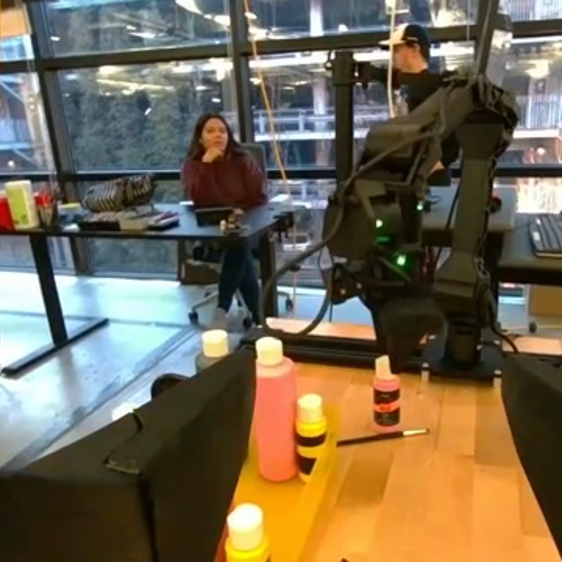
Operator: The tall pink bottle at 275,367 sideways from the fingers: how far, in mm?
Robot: 71 millimeters left.
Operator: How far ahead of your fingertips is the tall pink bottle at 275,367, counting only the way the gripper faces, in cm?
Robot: 38.3 centimeters.
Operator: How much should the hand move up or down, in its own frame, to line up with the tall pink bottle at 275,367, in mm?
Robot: 212 millimeters down.
